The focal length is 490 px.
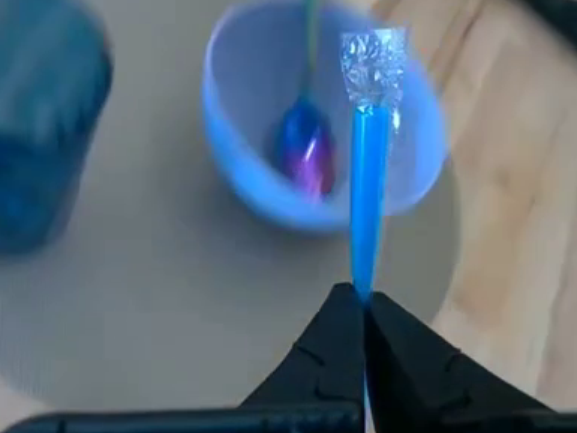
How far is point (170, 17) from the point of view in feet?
1.141

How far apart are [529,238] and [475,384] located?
38.1 centimetres

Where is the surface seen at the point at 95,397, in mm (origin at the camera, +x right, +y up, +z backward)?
(-92, -87, -236)

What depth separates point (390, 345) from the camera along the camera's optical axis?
77mm

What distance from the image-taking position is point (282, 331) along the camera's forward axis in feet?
0.933

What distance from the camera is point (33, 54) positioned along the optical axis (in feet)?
0.618

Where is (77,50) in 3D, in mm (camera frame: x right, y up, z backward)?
(-78, 62, -188)

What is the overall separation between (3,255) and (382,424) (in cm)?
22.4

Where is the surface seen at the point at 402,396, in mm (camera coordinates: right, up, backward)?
(17, -27, -71)

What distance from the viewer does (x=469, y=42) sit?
1.588 ft

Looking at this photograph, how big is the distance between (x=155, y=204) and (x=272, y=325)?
0.321 feet

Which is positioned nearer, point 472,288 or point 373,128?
point 373,128

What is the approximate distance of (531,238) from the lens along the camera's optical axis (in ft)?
1.310

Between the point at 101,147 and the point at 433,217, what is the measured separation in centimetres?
23.6

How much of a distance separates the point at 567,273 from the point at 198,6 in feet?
1.207

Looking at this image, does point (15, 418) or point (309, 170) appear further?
point (309, 170)

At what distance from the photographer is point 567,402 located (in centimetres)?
34.3

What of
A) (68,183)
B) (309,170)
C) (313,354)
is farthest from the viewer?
(309,170)

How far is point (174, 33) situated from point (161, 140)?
0.289 ft

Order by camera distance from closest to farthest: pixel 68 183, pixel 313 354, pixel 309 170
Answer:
pixel 313 354 → pixel 68 183 → pixel 309 170

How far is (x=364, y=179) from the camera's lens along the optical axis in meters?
0.090

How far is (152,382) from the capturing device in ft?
0.814

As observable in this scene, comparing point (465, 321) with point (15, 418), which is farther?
point (465, 321)
